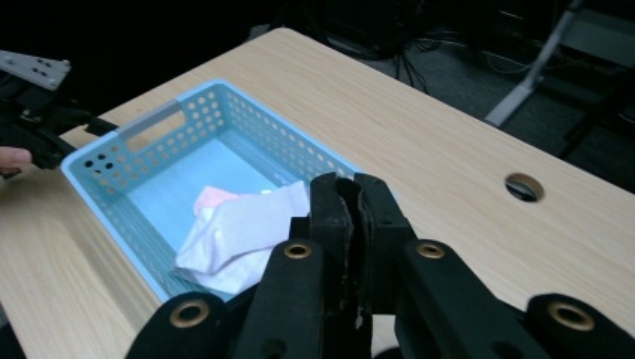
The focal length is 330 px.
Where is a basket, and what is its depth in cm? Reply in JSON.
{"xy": [234, 150], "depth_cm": 46.0}
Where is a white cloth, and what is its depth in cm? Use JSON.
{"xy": [238, 229], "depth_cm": 35.4}
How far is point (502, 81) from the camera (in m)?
1.622
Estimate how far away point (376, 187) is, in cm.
10.3
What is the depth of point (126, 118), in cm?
50.8
